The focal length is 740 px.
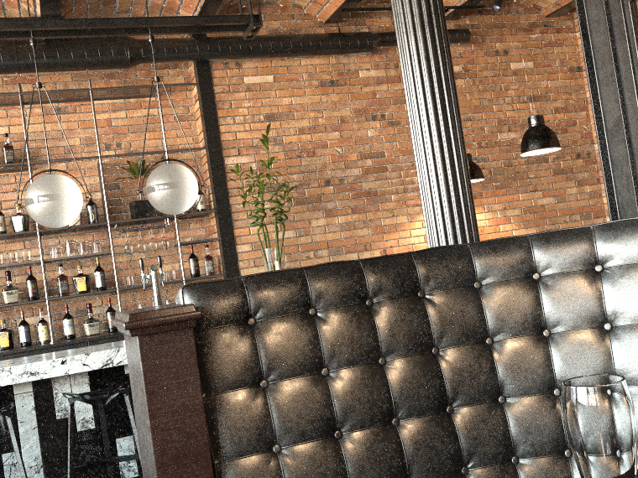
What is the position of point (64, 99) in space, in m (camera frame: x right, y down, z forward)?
(-2.27, -1.24, 6.64)

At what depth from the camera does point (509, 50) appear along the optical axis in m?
7.74

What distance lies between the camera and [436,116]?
282cm

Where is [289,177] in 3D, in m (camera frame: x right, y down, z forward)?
(-0.26, -0.54, 6.48)

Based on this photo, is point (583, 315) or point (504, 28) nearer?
point (583, 315)

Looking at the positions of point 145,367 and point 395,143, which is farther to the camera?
point 395,143

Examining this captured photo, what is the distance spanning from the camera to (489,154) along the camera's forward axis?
758 centimetres

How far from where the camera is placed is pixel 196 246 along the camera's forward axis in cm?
690

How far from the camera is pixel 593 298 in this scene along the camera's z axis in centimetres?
219

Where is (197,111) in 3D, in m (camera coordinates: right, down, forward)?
(-1.12, -1.18, 6.89)

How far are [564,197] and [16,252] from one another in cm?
536

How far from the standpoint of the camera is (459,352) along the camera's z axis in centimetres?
221

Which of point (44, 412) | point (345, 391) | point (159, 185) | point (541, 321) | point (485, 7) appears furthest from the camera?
point (485, 7)

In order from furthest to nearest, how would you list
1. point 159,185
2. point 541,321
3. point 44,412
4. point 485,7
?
point 485,7, point 159,185, point 44,412, point 541,321

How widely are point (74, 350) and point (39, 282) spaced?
6.45 ft

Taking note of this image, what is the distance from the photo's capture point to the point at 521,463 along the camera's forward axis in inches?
84.7

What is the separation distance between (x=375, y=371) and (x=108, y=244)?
4.98 m

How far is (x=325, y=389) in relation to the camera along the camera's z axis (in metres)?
2.07

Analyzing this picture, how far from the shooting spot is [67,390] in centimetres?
444

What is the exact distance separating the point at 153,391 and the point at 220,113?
200 inches

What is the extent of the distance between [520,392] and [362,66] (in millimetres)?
5411

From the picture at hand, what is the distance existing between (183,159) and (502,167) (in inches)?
126

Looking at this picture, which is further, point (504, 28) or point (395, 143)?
point (504, 28)
